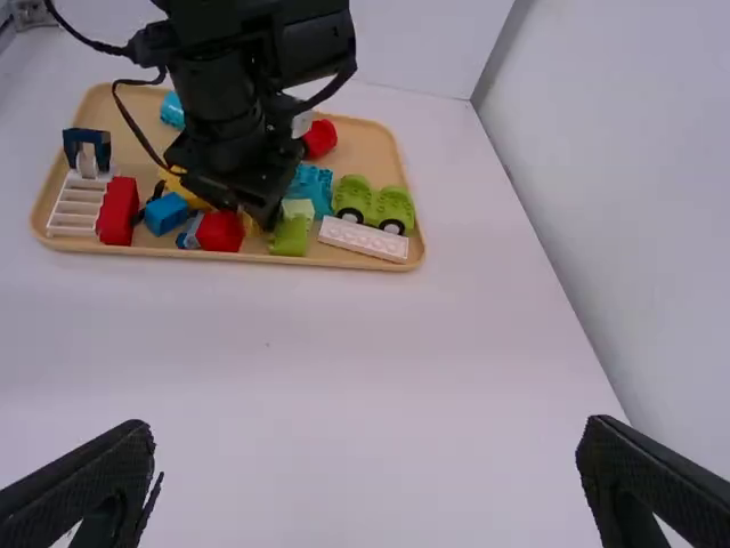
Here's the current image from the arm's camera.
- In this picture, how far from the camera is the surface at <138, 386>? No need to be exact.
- 338 millimetres
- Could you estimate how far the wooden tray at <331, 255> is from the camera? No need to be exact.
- 466 millimetres
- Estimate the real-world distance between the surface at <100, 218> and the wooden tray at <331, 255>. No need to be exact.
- 212 millimetres
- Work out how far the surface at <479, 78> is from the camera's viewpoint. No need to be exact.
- 755 millimetres
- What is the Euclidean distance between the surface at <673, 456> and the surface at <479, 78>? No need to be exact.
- 790 millimetres
